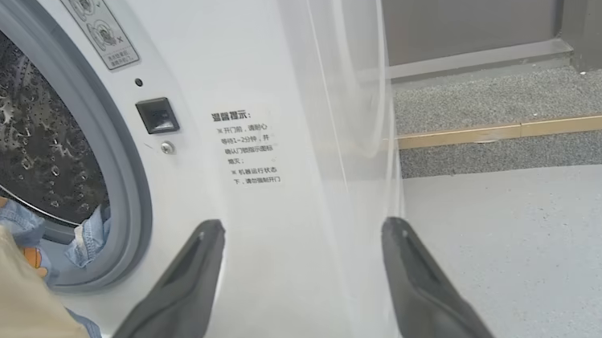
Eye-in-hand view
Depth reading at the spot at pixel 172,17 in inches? The spot at pixel 172,17 sits about 7.6 inches away.
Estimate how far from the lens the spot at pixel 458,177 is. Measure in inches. About 35.5 inches.
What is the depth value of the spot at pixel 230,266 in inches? That's 11.3 inches.
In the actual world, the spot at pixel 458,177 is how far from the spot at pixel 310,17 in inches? Looks like 30.4 inches.
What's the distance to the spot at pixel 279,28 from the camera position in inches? It's 7.4 inches away.
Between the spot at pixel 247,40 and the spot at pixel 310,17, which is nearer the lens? Closer: the spot at pixel 247,40
